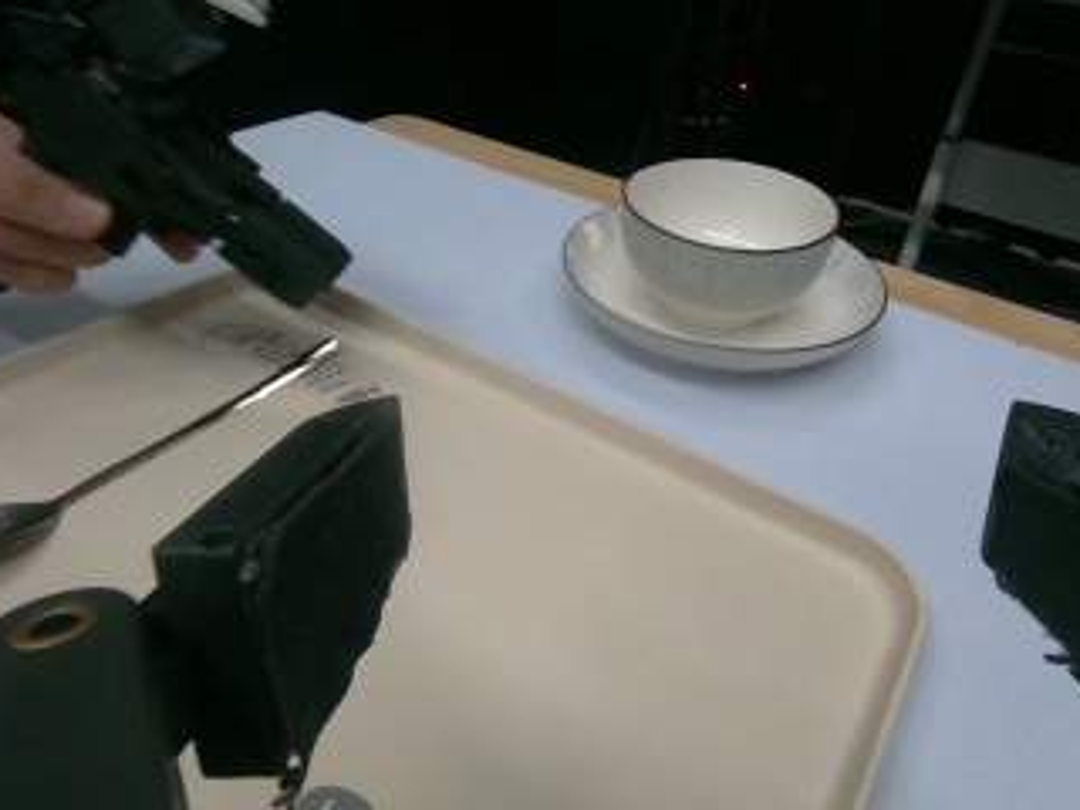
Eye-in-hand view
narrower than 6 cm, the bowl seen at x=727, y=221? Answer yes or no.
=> no
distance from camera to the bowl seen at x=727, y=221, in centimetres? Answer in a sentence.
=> From the lens, the bowl seen at x=727, y=221 is about 43 cm away.
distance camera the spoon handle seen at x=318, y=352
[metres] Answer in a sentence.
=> Measured from the camera, the spoon handle seen at x=318, y=352 is 0.36 m away.
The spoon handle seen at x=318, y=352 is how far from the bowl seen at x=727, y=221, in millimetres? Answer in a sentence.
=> The distance separating the bowl seen at x=727, y=221 and the spoon handle seen at x=318, y=352 is roughly 235 mm.
